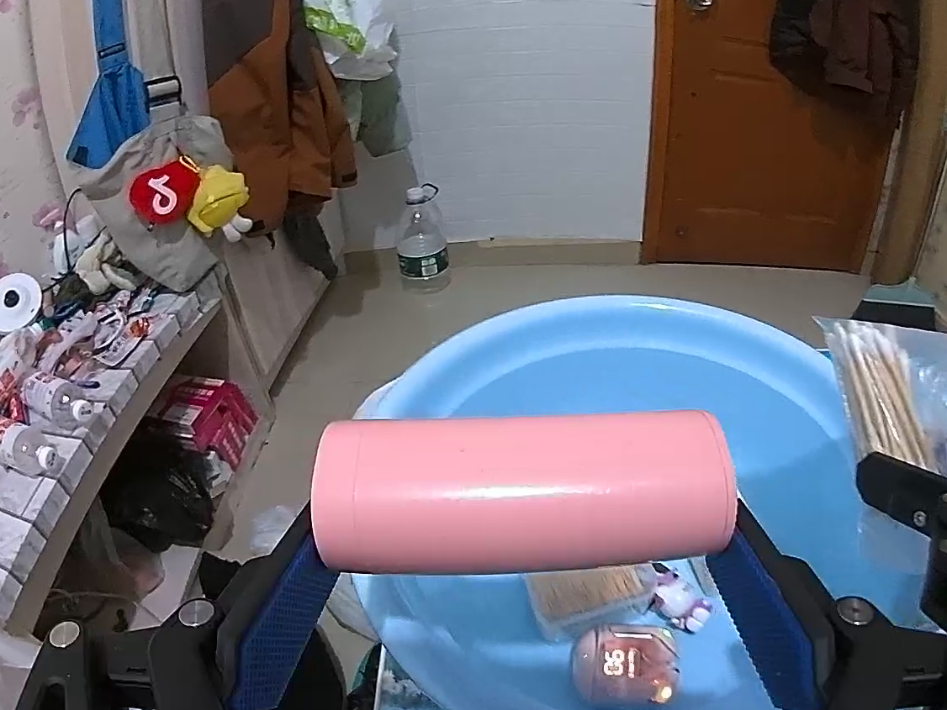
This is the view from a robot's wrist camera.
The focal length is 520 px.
Q: Depth reading at the pink cylinder? Measure in mm. Use a full sentence.
A: From the viewpoint of this photo, the pink cylinder is 93 mm away.
Q: How wide must the gripper open to fit around the pink cylinder? Measure in mm. Use a full sentence.
A: Side to side, the width of the pink cylinder is about 31 mm.
